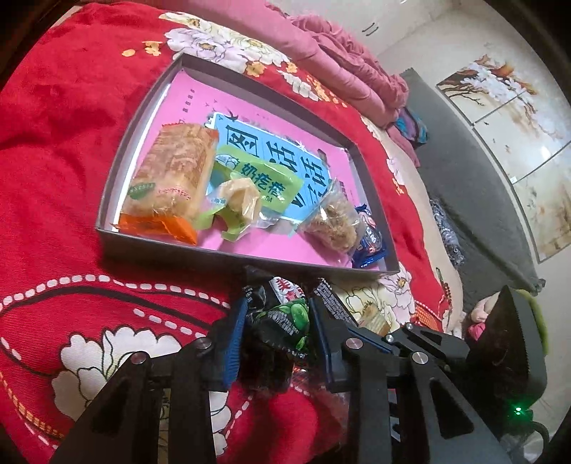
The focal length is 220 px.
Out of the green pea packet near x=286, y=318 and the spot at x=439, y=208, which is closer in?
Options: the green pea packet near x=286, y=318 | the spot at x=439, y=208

the green pea packet near x=286, y=318

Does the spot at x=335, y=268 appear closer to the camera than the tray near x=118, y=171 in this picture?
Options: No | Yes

No

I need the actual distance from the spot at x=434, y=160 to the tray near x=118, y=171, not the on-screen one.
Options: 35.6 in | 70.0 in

70.0 in

